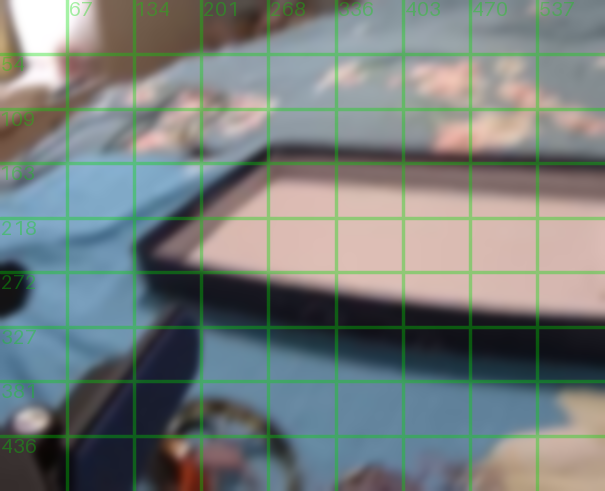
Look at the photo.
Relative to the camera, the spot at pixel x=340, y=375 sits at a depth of 26.5 cm.
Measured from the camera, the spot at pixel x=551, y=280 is 29.0 cm away.
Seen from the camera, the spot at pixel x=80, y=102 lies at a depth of 239.4 cm.
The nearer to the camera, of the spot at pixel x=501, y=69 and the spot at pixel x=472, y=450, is the spot at pixel x=472, y=450.
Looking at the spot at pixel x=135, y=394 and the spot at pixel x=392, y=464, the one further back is the spot at pixel x=392, y=464.
